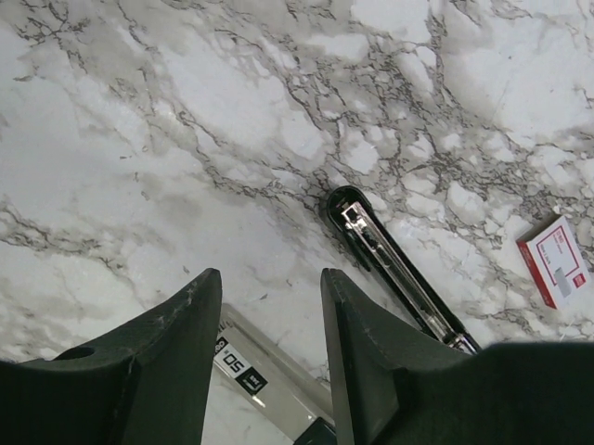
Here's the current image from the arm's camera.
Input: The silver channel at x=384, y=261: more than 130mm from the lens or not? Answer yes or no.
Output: Yes
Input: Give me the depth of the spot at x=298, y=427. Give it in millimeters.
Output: Somewhere near 243mm.
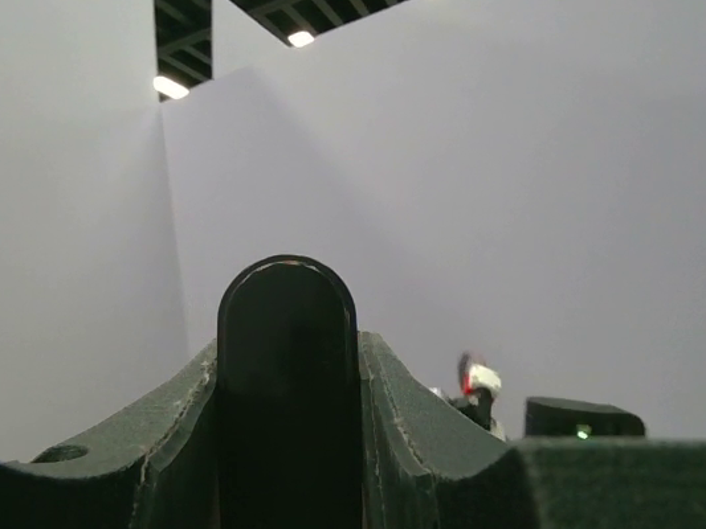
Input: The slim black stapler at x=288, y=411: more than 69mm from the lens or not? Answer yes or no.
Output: Yes
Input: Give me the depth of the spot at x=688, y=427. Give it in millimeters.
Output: Somewhere near 668mm.
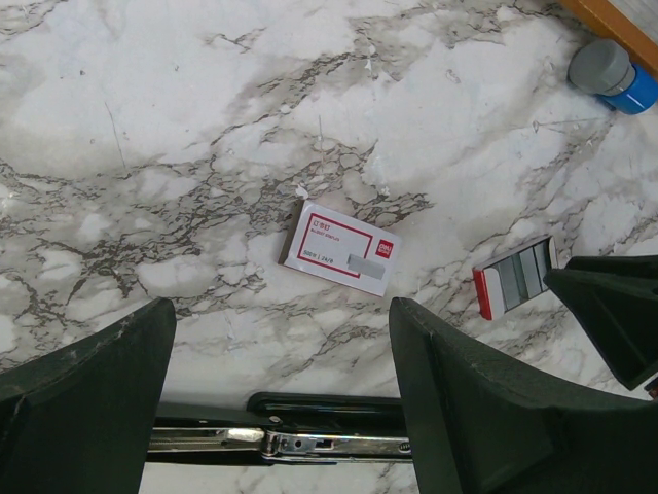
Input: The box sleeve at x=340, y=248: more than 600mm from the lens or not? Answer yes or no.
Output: No
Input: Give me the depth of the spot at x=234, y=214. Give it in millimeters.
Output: Somewhere near 242mm.
